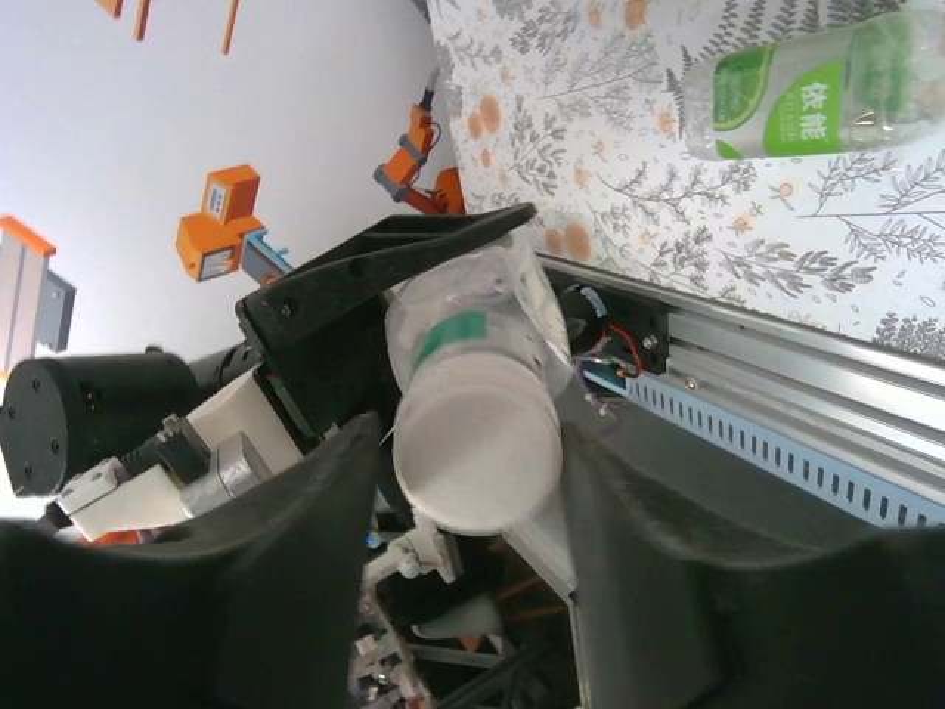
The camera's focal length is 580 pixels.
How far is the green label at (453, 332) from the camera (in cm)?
17.7
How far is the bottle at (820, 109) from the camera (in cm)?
27.8
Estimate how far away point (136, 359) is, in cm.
26.7
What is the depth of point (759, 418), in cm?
45.2
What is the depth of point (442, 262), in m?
0.236
